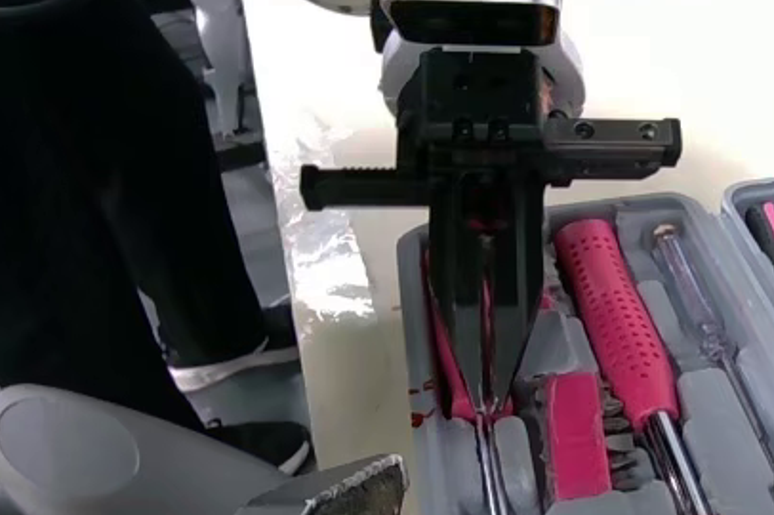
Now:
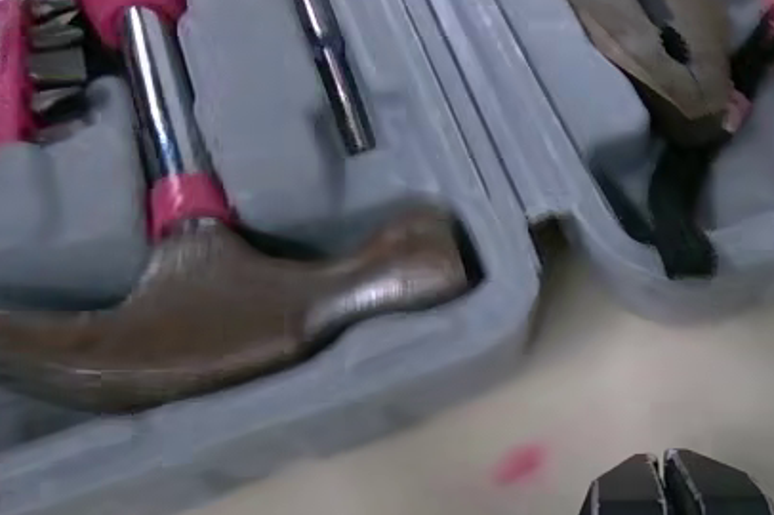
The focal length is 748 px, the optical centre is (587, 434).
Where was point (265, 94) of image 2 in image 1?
[740, 472]
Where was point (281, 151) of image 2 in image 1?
[753, 508]
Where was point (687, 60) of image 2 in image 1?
out of view
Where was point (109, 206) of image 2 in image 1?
out of view
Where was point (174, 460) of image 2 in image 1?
out of view
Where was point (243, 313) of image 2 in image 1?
out of view
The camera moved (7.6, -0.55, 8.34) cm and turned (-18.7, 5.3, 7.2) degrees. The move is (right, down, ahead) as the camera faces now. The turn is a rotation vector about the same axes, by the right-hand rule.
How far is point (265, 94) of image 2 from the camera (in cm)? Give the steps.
In image 1: (740, 472)
Lens distortion: small
Without the rotation = (740, 472) rotated by (18.7, -5.3, -7.2) degrees = (661, 208)
Parallax in x = 661 − 265 = 396 px
Pixels from centre = 661 − 587 = 74 px
Depth = (focal length × move right − pixels from centre × move ahead) ÷ parallax = (748 × 7.6 − 74 × 8.34) ÷ 396 = (5684.8 − 617.16) ÷ 396 = 5067.64 ÷ 396 = 12.8 cm
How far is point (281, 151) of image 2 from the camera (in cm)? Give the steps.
In image 1: (753, 508)
Lens distortion: small
Without the rotation = (753, 508) rotated by (18.7, -5.3, -7.2) degrees = (677, 244)
Parallax in x = 677 − 281 = 396 px
Pixels from centre = 677 − 587 = 90 px
Depth = (focal length × move right − pixels from centre × move ahead) ÷ parallax = (748 × 7.6 − 90 × 8.34) ÷ 396 = (5684.8 − 750.6) ÷ 396 = 4934.2 ÷ 396 = 12.5 cm
